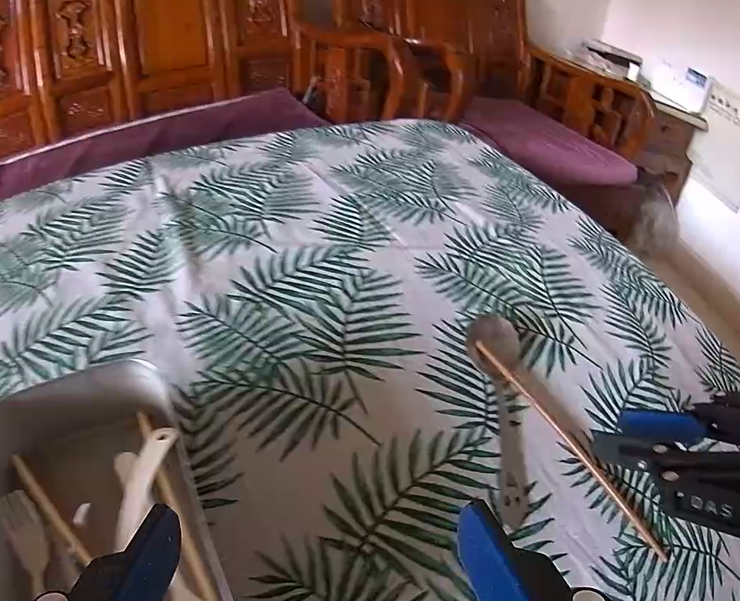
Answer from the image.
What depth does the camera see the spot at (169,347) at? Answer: 314 mm
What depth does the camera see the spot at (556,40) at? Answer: 1569 mm
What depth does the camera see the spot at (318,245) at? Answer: 430 mm
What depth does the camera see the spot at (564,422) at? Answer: 306 mm
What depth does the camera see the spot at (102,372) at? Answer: 228 mm
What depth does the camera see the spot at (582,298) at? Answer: 427 mm
